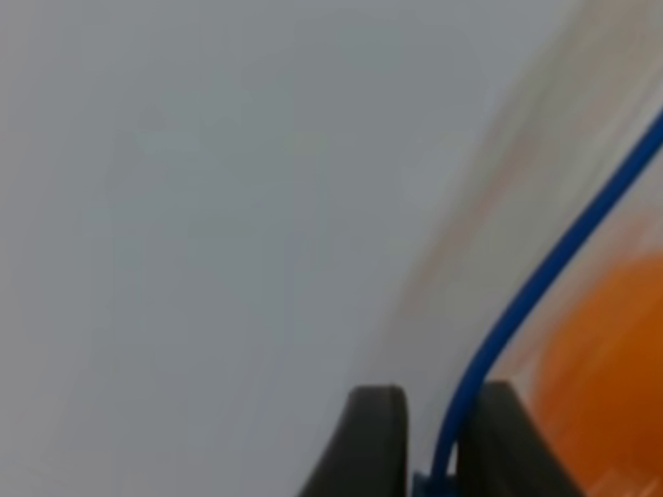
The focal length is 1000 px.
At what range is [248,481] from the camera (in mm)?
295

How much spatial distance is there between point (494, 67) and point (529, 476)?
0.208 meters

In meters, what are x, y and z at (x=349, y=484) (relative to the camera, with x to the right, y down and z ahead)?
(0.002, 0.022, 0.097)

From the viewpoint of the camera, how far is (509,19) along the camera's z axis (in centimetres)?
28.8

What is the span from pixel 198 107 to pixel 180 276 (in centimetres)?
4.9

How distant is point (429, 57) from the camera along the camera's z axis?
0.291 metres

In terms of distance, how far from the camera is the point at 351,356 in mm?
293

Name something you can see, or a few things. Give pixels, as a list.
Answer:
- strip [618,180]

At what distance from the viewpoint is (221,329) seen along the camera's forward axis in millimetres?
294

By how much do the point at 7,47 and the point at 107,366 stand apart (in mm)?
92

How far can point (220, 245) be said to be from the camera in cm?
29.4

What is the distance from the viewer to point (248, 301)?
29.4 centimetres

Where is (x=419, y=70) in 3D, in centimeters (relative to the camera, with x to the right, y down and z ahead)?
(2.6, -5.2, 29.2)

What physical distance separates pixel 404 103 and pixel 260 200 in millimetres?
51

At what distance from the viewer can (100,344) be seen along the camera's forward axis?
0.291 metres
